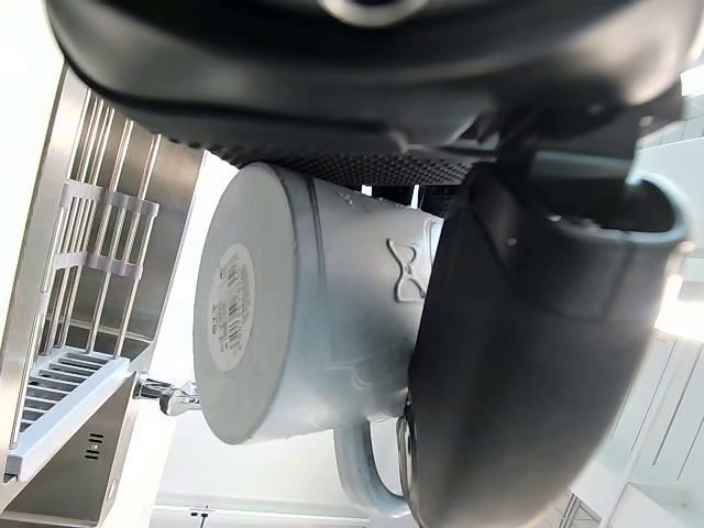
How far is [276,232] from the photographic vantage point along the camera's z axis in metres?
0.07

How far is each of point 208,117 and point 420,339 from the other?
55 millimetres

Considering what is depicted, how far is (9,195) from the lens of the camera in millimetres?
180

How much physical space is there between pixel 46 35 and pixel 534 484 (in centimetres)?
28.5

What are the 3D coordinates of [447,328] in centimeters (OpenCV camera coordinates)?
(1.5, 0.9, 6.1)

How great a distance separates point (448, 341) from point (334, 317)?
0.074 ft

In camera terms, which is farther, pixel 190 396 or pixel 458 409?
pixel 190 396

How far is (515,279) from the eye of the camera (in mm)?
51

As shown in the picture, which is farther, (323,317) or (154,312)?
(154,312)

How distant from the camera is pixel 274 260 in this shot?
0.223 ft

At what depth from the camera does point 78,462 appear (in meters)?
0.52

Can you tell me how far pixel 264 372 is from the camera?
6.6 cm

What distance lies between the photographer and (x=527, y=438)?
5.7cm

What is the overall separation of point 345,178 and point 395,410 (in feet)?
0.18

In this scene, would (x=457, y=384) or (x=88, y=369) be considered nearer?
(x=457, y=384)

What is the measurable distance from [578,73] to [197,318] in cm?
9.6

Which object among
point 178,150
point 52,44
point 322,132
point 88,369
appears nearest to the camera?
point 322,132

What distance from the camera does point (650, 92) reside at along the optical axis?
4.4 centimetres

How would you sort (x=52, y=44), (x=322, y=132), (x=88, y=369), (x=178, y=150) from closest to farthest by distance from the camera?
(x=322, y=132), (x=52, y=44), (x=88, y=369), (x=178, y=150)

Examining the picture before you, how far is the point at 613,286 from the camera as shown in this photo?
0.05m

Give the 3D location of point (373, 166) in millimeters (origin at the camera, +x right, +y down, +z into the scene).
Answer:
(1, -25, 73)

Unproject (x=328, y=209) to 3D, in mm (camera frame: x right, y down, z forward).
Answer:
(-9, -15, 71)

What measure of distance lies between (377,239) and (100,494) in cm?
73.8
